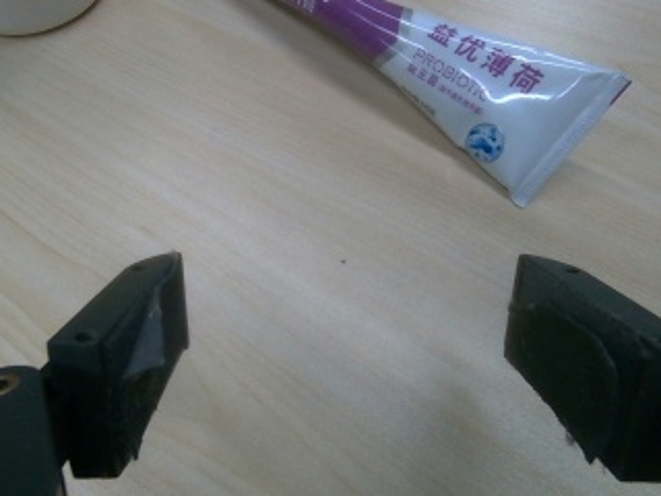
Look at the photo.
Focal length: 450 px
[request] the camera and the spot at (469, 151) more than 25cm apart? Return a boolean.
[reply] false
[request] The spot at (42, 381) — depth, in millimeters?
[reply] 61mm, roughly.
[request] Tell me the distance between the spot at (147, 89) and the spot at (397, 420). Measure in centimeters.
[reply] My estimate is 15.8cm.
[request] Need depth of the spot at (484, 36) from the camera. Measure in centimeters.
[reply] Roughly 14.8cm.
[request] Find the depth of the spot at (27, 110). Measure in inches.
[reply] The depth is 7.0in.
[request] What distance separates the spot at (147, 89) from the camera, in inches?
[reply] Roughly 7.1in.
